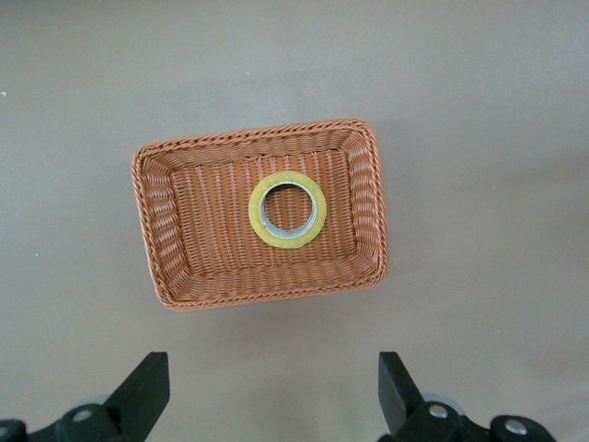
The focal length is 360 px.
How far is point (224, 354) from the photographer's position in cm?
59.3

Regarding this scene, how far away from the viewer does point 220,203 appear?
55.7 centimetres

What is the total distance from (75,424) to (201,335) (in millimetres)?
513

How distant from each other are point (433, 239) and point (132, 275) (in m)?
0.489

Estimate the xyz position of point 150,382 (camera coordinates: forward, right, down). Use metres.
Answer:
(0.132, -0.055, 0.059)

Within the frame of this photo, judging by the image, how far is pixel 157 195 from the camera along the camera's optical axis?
521 millimetres

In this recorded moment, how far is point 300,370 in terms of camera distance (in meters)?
0.602

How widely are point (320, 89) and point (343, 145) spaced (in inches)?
3.64

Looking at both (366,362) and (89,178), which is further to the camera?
(366,362)

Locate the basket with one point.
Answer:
(170,230)

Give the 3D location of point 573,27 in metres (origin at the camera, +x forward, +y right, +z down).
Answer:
(0.544, 0.423, -0.303)

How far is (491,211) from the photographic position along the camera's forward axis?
0.579 meters

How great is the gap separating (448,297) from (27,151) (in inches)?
27.85

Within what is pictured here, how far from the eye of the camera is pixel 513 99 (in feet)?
1.823

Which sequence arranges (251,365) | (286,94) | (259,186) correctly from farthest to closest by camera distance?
(251,365) → (286,94) → (259,186)

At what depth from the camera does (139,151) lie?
1.572ft

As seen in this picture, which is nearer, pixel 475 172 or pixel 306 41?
pixel 306 41

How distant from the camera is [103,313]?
576 mm
